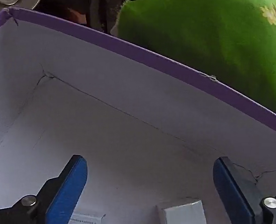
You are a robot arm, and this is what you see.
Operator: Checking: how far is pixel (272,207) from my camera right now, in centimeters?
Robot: approximately 6.3 cm
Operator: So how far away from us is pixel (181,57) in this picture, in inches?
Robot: approximately 5.9 in
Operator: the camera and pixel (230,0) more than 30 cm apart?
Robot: no
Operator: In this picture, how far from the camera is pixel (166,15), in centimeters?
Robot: approximately 14.4 cm
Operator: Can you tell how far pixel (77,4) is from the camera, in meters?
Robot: approximately 0.804 m
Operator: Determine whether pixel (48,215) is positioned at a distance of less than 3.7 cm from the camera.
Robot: no
